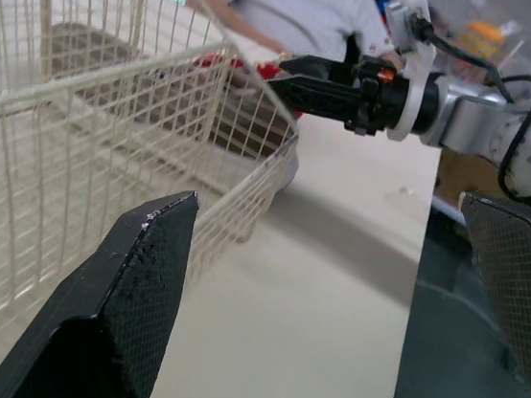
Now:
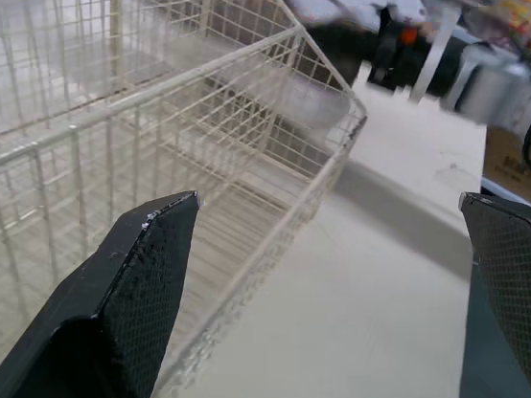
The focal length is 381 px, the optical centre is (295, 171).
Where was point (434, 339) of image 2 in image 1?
[366, 371]
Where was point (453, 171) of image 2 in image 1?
[403, 195]
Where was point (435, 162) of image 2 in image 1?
[385, 185]
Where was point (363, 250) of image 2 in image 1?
[299, 274]
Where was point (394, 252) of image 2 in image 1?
[332, 277]
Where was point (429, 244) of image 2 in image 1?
[371, 269]
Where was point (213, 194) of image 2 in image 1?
hidden
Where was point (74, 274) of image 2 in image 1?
on the gripper
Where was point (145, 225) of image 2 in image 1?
on the gripper
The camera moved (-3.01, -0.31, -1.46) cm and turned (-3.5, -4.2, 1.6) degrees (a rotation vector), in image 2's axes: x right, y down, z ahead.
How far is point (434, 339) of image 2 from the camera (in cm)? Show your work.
Same point in image 1: (366, 371)
Lens distortion: small
Corrected for the turn = (366, 371) rotated by (3.5, 4.2, -1.6) degrees = (398, 343)
Disparity in x = 398 - 434 = -36 px
Pixels from centre = 398 - 295 = 103 px
Depth = (focal length * move right - pixels from centre * move ahead) / disparity = (381 * (-3.01) - 103 * (-1.46)) / (-36) = (-1146.81 - (-150.38)) / (-36) = -996.43 / (-36) = 27.7 cm
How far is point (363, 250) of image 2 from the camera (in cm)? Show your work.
Same point in image 1: (299, 274)
Lens distortion: small
Corrected for the turn = (299, 274) rotated by (3.5, 4.2, -1.6) degrees = (329, 249)
Disparity in x = 329 - 363 = -34 px
Pixels from centre = 329 - 295 = 34 px
Depth = (focal length * move right - pixels from centre * move ahead) / disparity = (381 * (-3.01) - 34 * (-1.46)) / (-34) = (-1146.81 - (-49.64)) / (-34) = -1097.17 / (-34) = 32.3 cm
